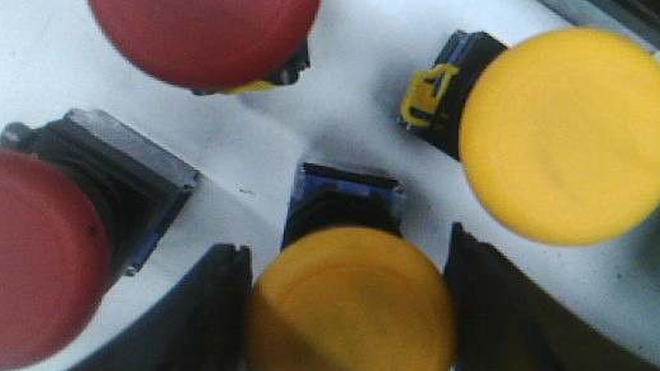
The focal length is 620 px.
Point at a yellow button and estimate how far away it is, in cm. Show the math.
Location: (571, 133)
Endpoints: (571, 29), (571, 243)
Span in the image = 243 - 29 = 214 px
True span ≈ 3.7 cm
Depth = focal length × true span / span in the image = 620 × 3.7 / 214 = 10.7 cm
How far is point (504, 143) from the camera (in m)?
0.106
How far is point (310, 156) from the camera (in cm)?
18.1
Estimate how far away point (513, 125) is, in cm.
10.6
